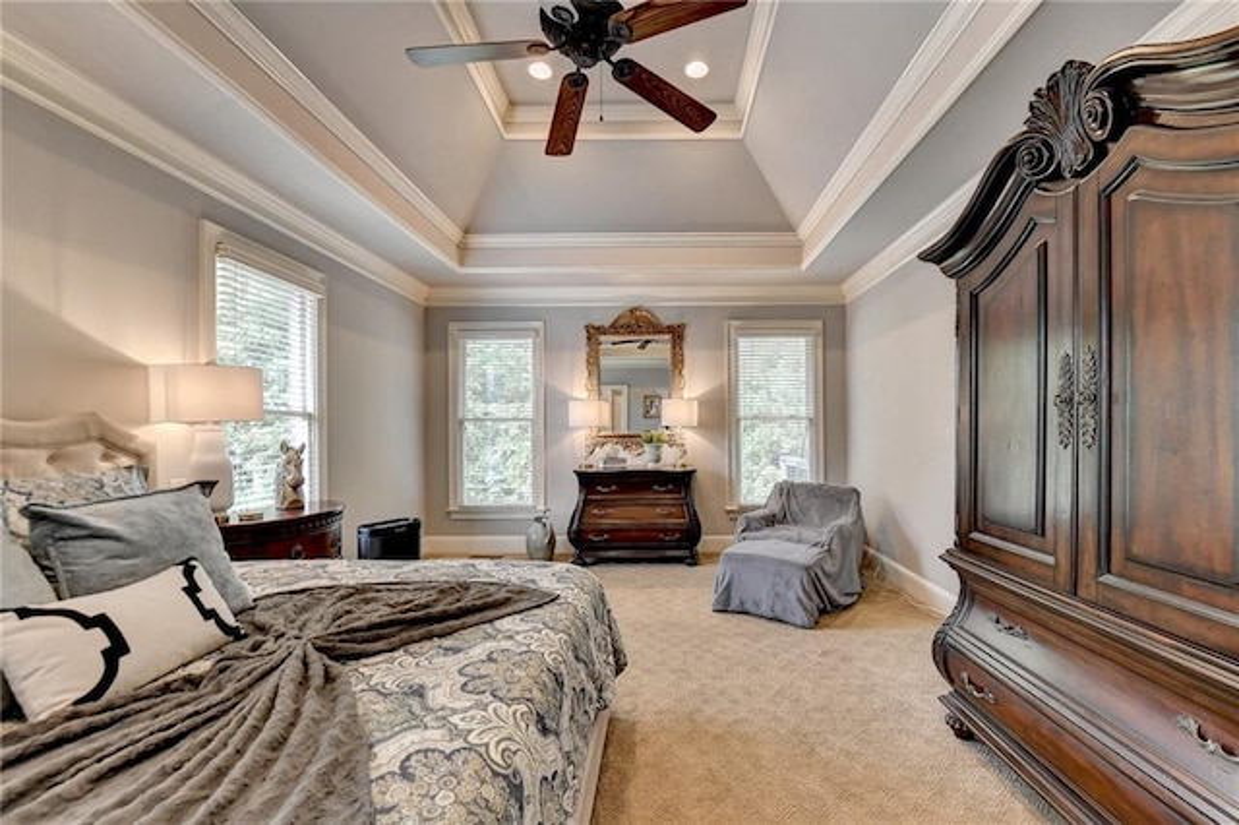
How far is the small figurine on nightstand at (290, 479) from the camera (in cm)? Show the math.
Endpoints: (288, 440), (288, 510)
Actual span ~ 38.4 cm
Apparent span = 510 - 440 = 70 px
Focal length ~ 570 px
Distance from the camera = focal length * actual span / apparent span = 570 * 38.4 / 70 = 312.7 cm
